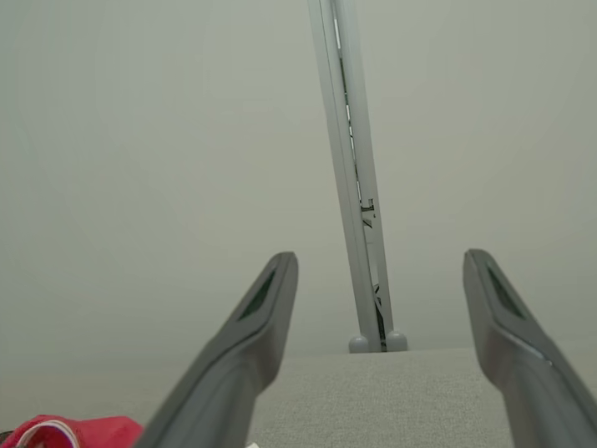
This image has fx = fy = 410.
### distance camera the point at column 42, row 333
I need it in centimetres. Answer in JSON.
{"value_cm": 92.6}

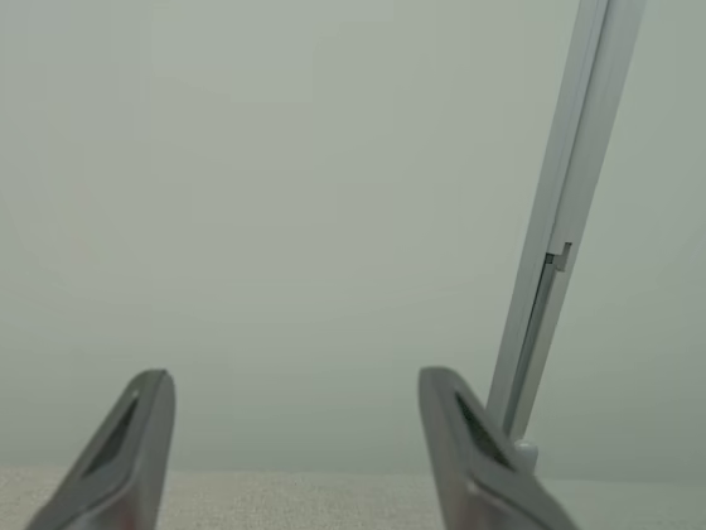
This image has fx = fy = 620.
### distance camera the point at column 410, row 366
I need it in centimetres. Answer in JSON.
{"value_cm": 71.8}

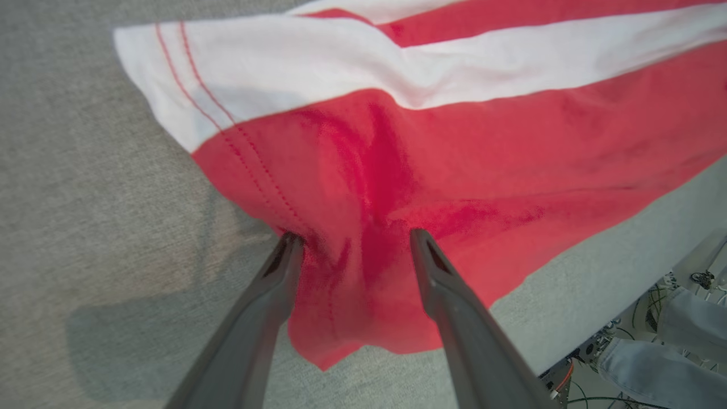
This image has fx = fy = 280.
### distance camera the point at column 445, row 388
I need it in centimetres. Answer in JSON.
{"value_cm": 16.5}

